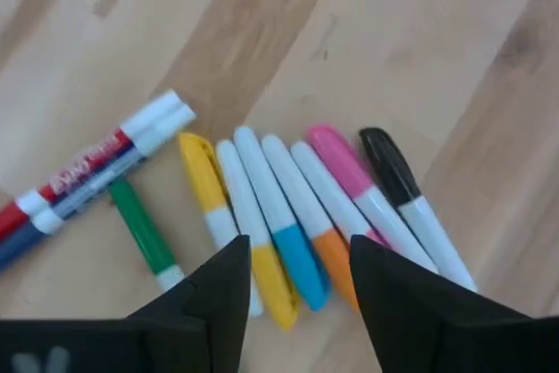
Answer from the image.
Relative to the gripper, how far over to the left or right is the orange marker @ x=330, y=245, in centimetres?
It comes to 1.7 cm right.
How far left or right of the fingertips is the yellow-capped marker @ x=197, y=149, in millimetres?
About 43 mm left, I think.
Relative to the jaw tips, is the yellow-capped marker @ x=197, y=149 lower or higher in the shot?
The yellow-capped marker @ x=197, y=149 is higher in the shot.
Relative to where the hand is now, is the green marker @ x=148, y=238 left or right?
I'm going with left.
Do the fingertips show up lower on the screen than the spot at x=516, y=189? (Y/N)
Y.
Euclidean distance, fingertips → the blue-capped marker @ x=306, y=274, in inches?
Distance is 1.6 in.
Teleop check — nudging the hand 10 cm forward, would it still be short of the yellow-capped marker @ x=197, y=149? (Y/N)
N
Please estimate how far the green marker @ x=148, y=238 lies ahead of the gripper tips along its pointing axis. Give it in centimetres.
Estimated 3.9 cm.
